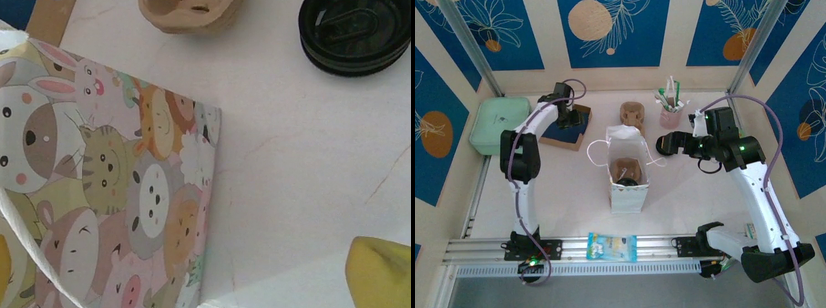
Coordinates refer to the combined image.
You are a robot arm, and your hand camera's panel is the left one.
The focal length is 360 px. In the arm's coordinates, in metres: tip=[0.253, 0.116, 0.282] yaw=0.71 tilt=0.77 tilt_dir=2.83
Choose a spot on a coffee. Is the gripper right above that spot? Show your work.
Coffee: at (360, 20)
Going straight down, the gripper lands at: (308, 205)
Error right in the picture ≈ 0.053 m
Error up in the picture ≈ 0.157 m
Picture right, in the arm's axes = (cos(yaw), sin(yaw)) = (cos(0.71), sin(0.71)) = (0.758, 0.652)
Picture up, in the arm's axes = (-sin(yaw), cos(yaw)) = (-0.652, 0.758)
Move = error right × picture right + error up × picture up = 0.053 × (0.758, 0.652) + 0.157 × (-0.652, 0.758) = (-0.062, 0.154) m
New position = tip + move = (0.253, 0.116) + (-0.062, 0.154) = (0.191, 0.270) m
Length of the move = √((-0.062)² + 0.154²) = 0.166 m
Lined up (within 0.02 m)? 0.166 ≥ 0.02, so no
